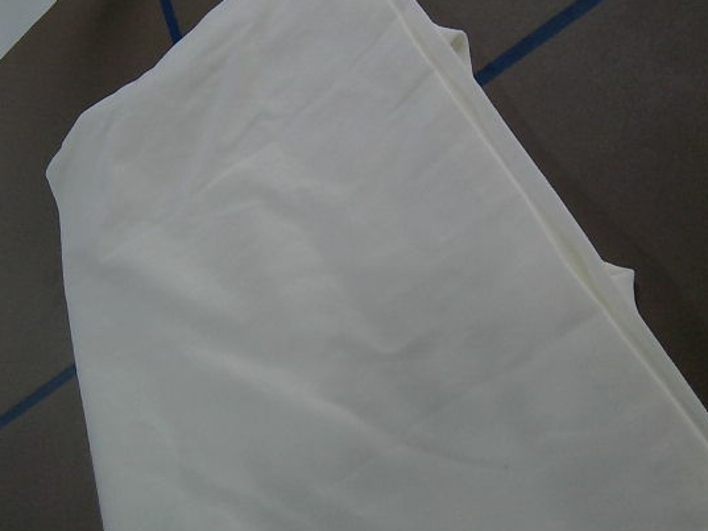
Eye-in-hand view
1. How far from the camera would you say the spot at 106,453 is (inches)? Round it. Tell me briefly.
The spot at 106,453 appears at a camera distance of 15 inches.
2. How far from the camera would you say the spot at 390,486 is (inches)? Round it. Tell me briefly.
The spot at 390,486 appears at a camera distance of 11 inches.
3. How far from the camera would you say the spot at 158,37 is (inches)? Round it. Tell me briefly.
The spot at 158,37 appears at a camera distance of 20 inches.
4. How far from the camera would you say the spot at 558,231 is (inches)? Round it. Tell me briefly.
The spot at 558,231 appears at a camera distance of 11 inches.
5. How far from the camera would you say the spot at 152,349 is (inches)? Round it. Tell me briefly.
The spot at 152,349 appears at a camera distance of 16 inches.
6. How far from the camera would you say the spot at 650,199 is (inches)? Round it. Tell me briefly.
The spot at 650,199 appears at a camera distance of 11 inches.
